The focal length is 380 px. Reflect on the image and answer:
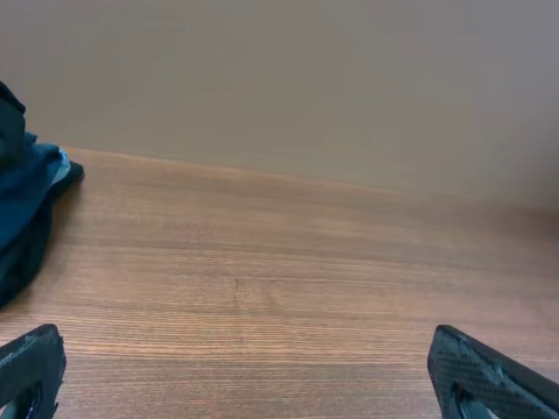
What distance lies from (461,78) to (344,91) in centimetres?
19.4

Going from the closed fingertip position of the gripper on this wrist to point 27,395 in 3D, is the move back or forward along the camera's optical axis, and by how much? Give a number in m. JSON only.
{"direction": "back", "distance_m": 0.017}

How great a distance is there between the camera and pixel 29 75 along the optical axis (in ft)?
1.635

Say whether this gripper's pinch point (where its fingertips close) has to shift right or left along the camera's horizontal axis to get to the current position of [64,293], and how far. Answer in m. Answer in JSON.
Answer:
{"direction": "left", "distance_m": 0.179}

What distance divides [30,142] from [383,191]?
1.823 ft

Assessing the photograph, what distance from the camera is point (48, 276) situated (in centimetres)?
32.7

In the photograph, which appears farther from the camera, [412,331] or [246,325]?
[412,331]

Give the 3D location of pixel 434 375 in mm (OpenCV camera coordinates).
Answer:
(38, 41, 96)

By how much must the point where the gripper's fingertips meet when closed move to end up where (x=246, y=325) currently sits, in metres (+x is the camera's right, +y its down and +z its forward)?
(-0.022, 0.070, 0.244)

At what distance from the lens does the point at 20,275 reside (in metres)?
0.305

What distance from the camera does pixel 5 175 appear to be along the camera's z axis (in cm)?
32.3

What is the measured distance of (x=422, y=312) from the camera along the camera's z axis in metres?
0.421

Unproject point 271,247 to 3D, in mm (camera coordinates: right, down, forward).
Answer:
(-10, 46, 457)

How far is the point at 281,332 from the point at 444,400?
10.31 inches

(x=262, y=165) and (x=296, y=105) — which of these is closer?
(x=296, y=105)

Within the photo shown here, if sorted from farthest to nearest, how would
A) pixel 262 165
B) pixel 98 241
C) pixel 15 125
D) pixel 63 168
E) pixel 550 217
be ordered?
pixel 550 217
pixel 262 165
pixel 63 168
pixel 98 241
pixel 15 125

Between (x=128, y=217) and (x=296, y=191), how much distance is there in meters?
0.273

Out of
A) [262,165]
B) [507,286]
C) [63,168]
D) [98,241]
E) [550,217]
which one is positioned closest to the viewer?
[98,241]

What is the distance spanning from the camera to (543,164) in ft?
2.482

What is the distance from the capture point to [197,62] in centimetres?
53.3

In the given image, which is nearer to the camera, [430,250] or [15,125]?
[15,125]

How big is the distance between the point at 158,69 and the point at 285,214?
276 mm

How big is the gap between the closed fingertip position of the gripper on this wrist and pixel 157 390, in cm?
20.9

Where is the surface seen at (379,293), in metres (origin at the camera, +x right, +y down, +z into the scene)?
(0.110, 0.094, 0.430)

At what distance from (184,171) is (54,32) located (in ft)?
0.835

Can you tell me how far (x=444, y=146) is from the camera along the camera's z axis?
0.690 meters

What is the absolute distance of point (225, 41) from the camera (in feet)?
1.723
